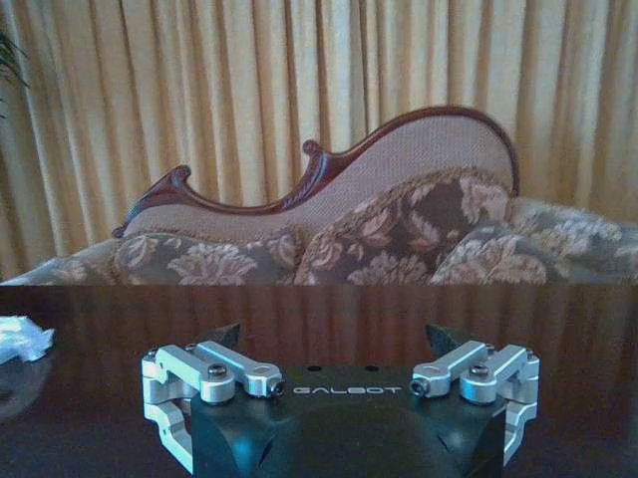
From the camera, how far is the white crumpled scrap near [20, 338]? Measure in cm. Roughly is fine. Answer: Looks like 31 cm.
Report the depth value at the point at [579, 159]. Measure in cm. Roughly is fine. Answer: Roughly 195 cm from the viewpoint.
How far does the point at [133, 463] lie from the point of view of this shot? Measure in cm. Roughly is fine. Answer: I'd estimate 21 cm.
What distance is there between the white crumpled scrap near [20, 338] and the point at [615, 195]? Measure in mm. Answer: About 2509 mm, straight-line.
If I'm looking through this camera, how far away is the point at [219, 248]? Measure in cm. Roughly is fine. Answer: About 147 cm from the camera.
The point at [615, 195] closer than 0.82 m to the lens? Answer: No
